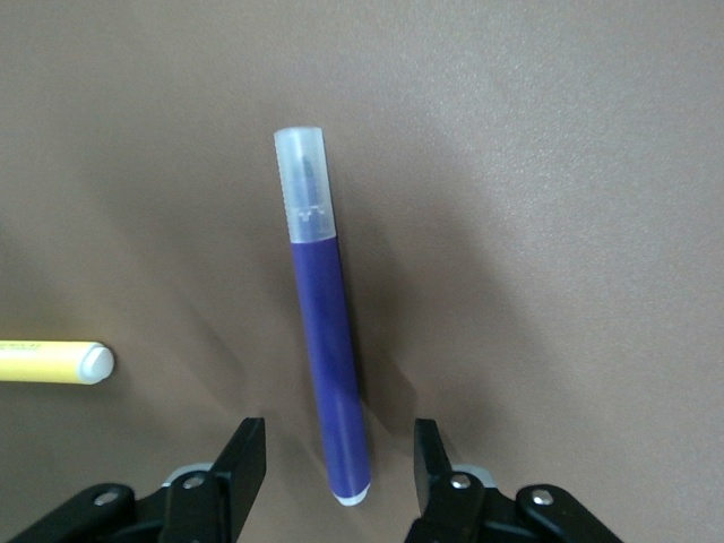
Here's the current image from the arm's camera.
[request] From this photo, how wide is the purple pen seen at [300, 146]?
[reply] 1.4 cm.
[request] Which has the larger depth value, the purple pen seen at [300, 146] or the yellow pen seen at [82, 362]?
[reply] The yellow pen.
